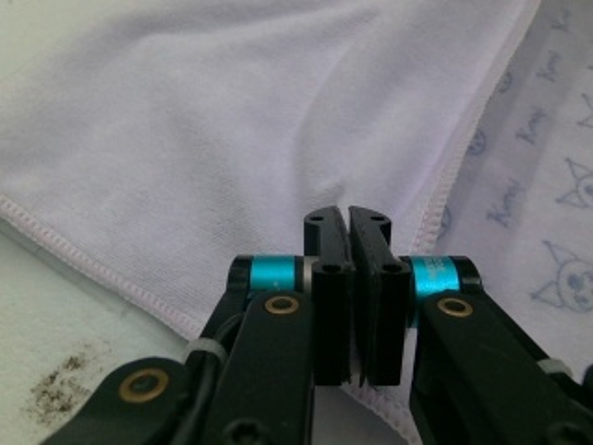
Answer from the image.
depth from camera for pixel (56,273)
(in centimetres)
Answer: ~15.6 cm
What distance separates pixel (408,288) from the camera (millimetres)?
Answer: ~79 mm
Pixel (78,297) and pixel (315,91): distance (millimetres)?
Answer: ~139 mm
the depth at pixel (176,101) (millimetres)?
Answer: ~193 mm
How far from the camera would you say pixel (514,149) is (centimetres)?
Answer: ~19.3 cm
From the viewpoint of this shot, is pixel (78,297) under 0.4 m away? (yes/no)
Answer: yes
